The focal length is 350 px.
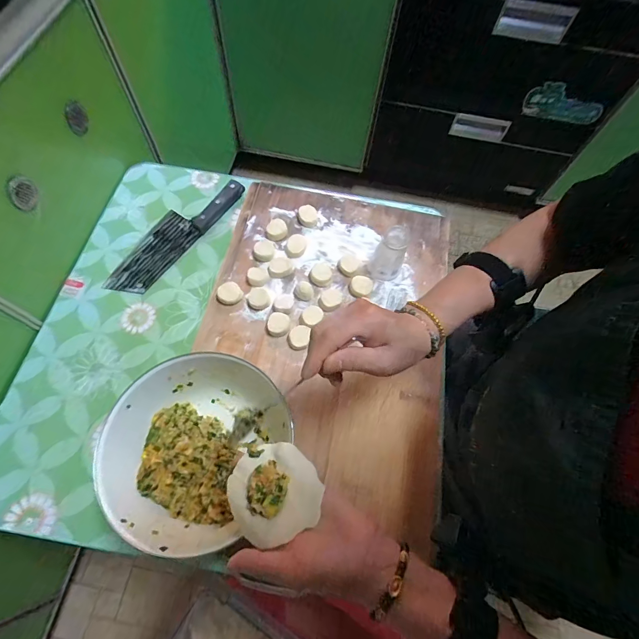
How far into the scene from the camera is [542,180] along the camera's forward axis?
117.0 centimetres

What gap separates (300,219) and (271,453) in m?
0.38

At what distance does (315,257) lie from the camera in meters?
0.57

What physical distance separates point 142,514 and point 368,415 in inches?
11.28

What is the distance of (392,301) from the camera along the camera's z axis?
54.6 centimetres

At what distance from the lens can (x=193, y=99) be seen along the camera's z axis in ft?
3.53

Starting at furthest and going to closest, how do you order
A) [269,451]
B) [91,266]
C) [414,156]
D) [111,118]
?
[414,156]
[111,118]
[91,266]
[269,451]

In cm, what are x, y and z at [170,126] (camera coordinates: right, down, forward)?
(-49.6, -64.2, 116.4)

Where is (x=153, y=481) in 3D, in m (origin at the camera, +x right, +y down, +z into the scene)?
(-0.186, 0.182, 0.392)

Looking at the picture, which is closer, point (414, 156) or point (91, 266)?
point (91, 266)

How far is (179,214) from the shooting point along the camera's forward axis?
2.044ft

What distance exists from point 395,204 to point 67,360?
58.2 centimetres

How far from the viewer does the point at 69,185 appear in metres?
0.66

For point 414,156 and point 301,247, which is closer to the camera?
point 301,247

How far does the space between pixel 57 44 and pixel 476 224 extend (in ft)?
4.00

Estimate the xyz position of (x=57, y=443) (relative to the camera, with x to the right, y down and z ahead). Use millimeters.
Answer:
(-344, 162, 459)

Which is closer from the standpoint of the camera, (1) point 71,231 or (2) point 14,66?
(2) point 14,66

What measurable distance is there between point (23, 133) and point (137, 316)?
0.38 m

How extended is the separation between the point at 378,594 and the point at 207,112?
4.163 feet

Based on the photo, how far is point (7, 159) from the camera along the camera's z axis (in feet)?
1.94

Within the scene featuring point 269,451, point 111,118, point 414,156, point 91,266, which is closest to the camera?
point 269,451

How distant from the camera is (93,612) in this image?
0.77m

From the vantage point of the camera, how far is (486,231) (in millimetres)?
1245
